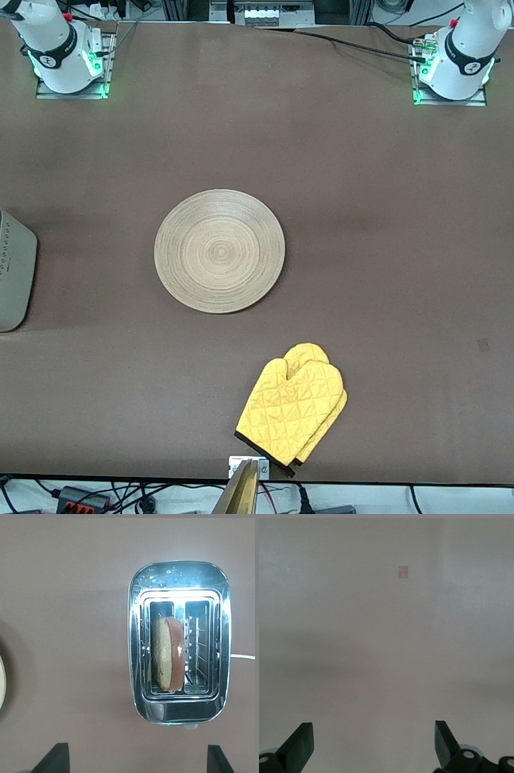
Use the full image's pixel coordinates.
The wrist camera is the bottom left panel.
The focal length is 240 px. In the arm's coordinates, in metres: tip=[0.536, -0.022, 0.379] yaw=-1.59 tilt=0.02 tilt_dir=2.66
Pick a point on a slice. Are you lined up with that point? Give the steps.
Slice: pixel (167, 655)
Going straight down, the gripper lands at: (149, 685)
Offset right in the picture ~ 0.026 m
Offset up in the picture ~ 0.052 m
Picture right, in the arm's axes = (cos(yaw), sin(yaw)) = (cos(-1.59), sin(-1.59)) = (-0.019, -1.000)
Picture up, in the arm's axes = (-sin(yaw), cos(yaw)) = (1.000, -0.019)
Move = offset right * picture right + offset up * picture up = 0.026 * (-0.019, -1.000) + 0.052 * (1.000, -0.019) = (0.052, -0.027) m
Goal = tip + move = (0.536, -0.022) + (0.052, -0.027) = (0.588, -0.049) m
Length of the move = sqrt(0.052**2 + (-0.027)**2) = 0.059 m
Lined up (within 0.02 m)? 0.059 >= 0.02, so no
